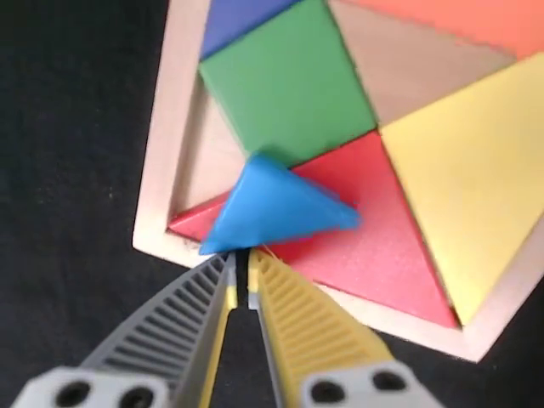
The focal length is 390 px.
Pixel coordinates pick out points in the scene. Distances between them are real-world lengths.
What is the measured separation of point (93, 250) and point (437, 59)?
123mm

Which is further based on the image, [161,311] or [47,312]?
[47,312]

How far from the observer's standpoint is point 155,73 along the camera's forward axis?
0.116 metres

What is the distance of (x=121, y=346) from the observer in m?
0.085

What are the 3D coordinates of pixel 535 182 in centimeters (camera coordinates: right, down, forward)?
(7.5, -0.5, 10.7)

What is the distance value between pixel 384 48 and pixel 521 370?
0.121 meters

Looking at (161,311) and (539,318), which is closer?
(161,311)

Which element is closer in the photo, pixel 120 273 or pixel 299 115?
pixel 299 115

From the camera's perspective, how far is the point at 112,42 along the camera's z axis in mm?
115

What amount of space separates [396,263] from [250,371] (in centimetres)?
6.8

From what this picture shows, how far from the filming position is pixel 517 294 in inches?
4.74

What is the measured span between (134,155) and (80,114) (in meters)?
0.020

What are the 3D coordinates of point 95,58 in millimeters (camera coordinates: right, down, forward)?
(-50, -42, 116)

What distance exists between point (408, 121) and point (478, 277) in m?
0.054

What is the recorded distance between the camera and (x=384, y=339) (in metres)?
0.137

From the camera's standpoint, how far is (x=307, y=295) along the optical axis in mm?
101

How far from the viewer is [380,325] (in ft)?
0.425

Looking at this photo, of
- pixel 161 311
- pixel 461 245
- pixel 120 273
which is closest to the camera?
pixel 161 311

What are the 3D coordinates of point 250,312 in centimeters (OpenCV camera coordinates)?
(-0.4, 3.9, 13.5)

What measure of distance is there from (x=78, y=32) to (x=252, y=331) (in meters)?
0.111

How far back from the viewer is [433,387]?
0.463 feet

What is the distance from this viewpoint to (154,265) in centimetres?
13.5

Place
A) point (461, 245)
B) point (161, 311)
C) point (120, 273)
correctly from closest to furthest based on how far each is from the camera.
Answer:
point (161, 311)
point (461, 245)
point (120, 273)
